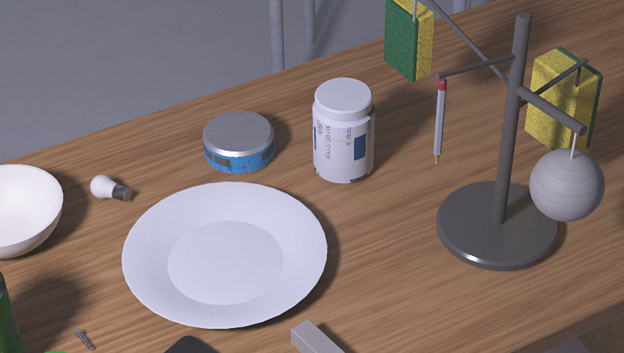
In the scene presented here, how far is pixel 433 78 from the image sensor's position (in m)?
1.516

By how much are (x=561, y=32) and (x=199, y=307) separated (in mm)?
674

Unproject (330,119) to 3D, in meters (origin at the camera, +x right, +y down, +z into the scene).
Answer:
(0.020, -0.064, 1.307)

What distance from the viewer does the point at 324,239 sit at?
1.270 meters

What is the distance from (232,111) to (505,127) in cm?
36.3

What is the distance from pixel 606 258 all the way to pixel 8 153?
5.639 ft

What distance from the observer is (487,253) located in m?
1.261

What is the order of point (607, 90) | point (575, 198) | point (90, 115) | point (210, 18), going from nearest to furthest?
1. point (575, 198)
2. point (607, 90)
3. point (90, 115)
4. point (210, 18)

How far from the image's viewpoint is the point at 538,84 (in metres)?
1.289

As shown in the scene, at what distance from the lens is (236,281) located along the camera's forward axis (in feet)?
4.098

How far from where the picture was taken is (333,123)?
1.305 metres

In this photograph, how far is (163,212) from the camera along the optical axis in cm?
131.1

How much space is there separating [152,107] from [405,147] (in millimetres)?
1453

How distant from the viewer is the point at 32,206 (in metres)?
1.331

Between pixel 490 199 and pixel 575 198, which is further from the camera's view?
pixel 490 199

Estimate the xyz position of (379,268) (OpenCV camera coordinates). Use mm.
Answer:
(73, 100, 1265)

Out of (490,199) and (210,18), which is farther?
(210,18)
